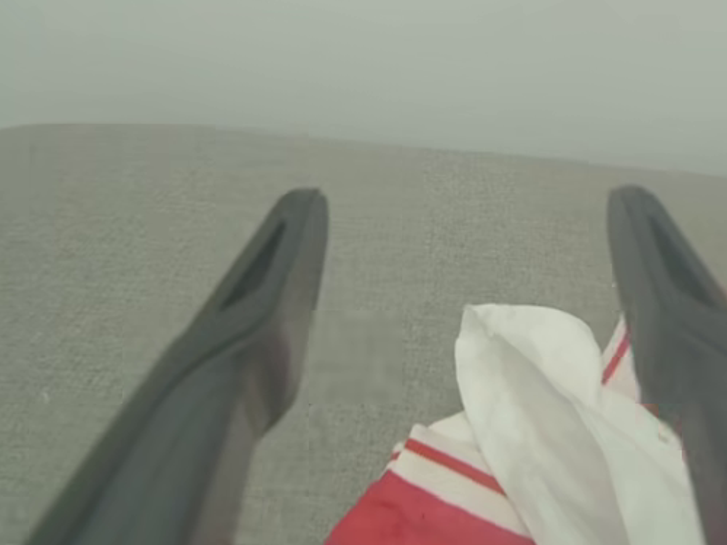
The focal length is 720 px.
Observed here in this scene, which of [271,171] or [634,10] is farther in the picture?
[634,10]

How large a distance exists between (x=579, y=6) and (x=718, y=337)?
0.556 m

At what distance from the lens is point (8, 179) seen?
456 mm

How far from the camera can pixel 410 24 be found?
1.964ft

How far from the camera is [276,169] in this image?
453mm

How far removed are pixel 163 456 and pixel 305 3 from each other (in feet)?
1.937

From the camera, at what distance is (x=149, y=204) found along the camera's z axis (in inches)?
16.52

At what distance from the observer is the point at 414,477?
0.245 metres

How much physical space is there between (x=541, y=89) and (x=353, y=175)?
9.93 inches

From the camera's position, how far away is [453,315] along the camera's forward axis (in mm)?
330

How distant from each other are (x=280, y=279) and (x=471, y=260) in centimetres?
28.6

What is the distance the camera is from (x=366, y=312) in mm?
335

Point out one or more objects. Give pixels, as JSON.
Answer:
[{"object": "white sleeve", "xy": [568, 446]}]

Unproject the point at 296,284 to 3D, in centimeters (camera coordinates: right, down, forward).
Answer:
(-0.8, 0.1, 9.1)

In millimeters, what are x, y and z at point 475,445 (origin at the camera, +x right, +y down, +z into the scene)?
(38, 58, 251)

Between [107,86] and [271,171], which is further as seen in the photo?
[107,86]

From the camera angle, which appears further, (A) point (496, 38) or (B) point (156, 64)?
(B) point (156, 64)

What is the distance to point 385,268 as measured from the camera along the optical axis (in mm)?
363
